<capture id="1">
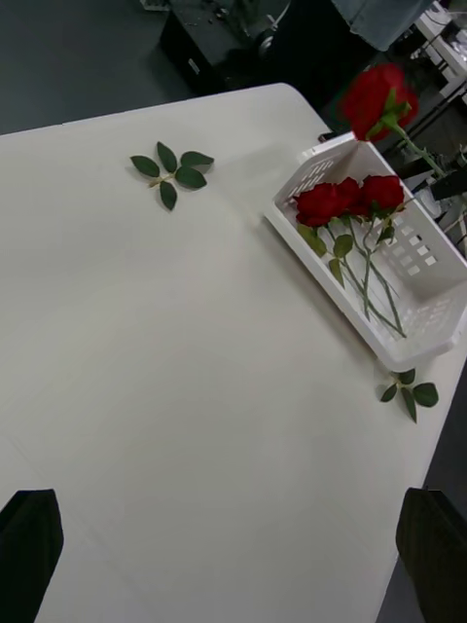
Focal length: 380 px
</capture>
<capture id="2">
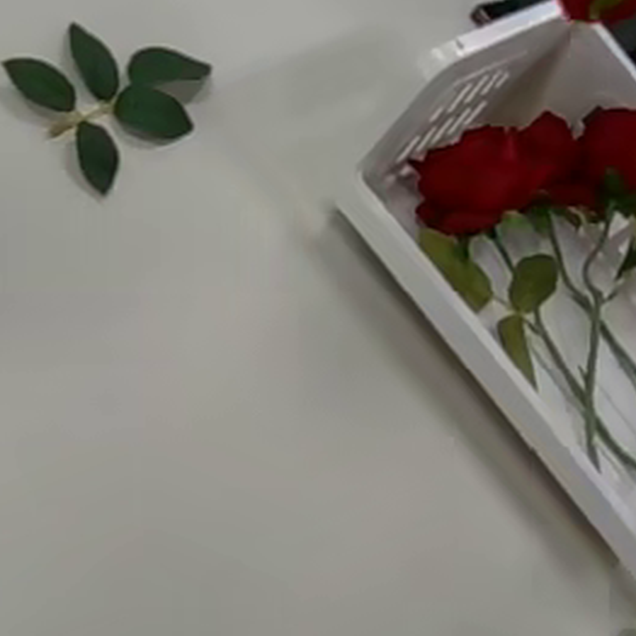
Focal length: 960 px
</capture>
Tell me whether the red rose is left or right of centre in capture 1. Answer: right
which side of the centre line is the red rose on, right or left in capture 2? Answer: right
